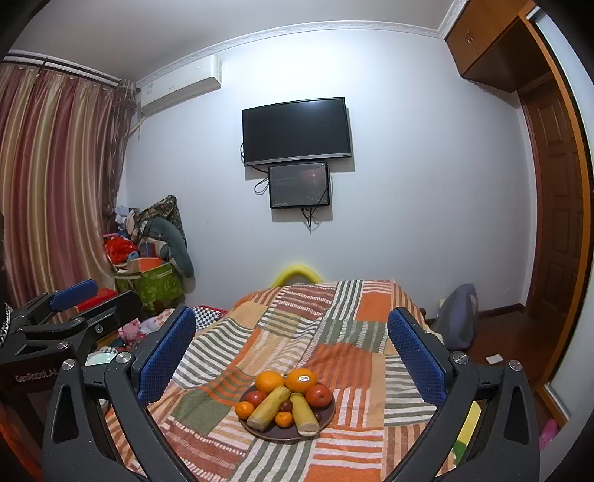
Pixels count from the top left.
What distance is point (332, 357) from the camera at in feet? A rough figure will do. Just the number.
2
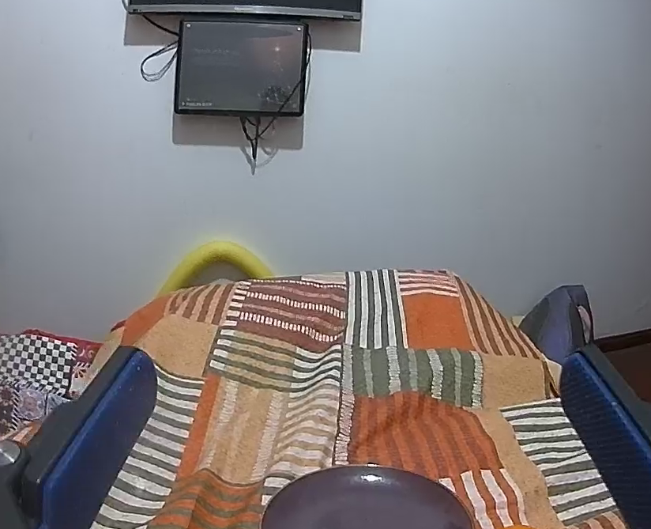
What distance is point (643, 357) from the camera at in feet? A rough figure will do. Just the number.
6
